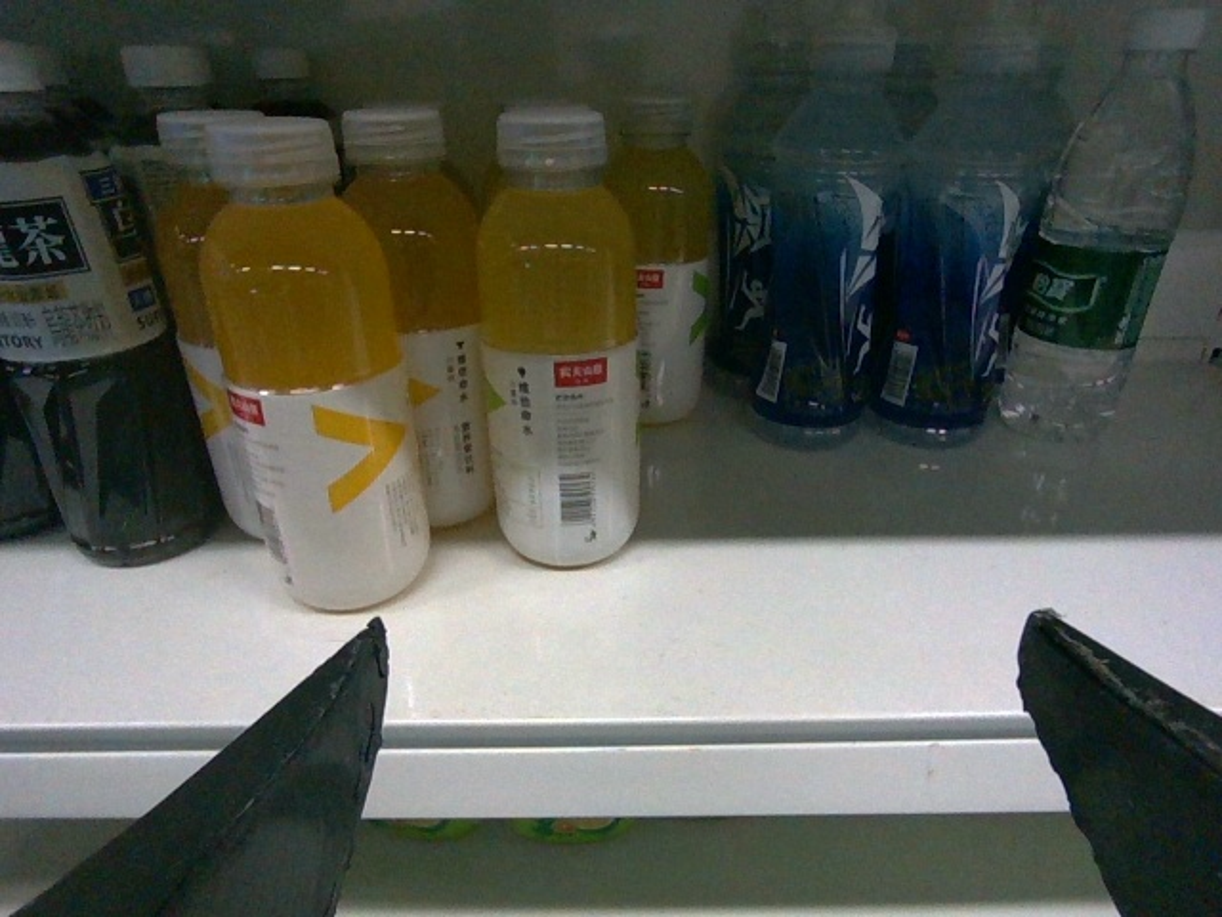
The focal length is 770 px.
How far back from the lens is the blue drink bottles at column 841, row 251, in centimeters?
Maybe 40.1 cm.
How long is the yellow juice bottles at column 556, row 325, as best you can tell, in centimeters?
Roughly 18.7 cm at its longest.
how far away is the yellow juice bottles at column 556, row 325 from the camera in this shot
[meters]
0.295 m.
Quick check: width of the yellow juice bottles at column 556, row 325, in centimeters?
The yellow juice bottles at column 556, row 325: about 6.3 cm.
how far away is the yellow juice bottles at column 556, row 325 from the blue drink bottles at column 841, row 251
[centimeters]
Looks like 18.5 cm.
